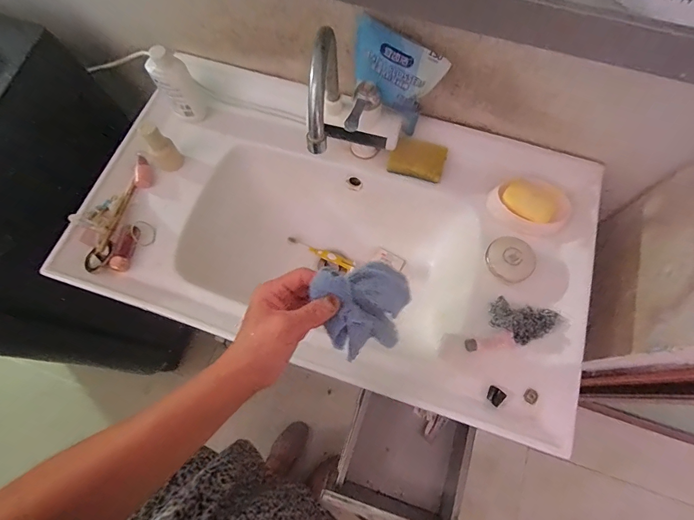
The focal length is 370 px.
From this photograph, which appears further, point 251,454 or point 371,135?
point 251,454

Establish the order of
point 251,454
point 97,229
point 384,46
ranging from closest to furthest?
point 384,46 < point 97,229 < point 251,454

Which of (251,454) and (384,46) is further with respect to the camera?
(251,454)

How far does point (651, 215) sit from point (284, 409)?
108.1 cm

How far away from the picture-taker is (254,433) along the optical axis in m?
1.176

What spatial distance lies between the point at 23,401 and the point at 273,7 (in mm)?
1708

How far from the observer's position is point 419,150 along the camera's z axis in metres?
0.621

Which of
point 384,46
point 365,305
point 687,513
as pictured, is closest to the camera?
point 365,305

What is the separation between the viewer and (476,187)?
69.1 cm

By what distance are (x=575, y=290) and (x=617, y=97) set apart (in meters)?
0.287

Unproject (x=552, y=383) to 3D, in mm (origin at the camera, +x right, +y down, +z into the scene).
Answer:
(287, 173, 521)

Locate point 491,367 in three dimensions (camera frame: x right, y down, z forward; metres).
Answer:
(0.206, 0.153, 0.528)

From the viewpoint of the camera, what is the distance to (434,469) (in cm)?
68.6

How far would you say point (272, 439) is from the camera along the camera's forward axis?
1.187 meters

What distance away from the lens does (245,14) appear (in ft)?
1.865

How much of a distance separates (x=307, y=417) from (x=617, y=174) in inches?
41.81

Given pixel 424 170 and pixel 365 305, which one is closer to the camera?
pixel 365 305

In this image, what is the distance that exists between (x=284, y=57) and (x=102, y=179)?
1.217ft

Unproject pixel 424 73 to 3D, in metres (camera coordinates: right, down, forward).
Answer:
(0.109, -0.264, 0.524)

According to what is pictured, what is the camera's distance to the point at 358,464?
69.0 centimetres

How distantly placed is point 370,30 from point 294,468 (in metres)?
1.192

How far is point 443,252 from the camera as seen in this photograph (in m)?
0.661

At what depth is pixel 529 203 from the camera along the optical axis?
23.27 inches
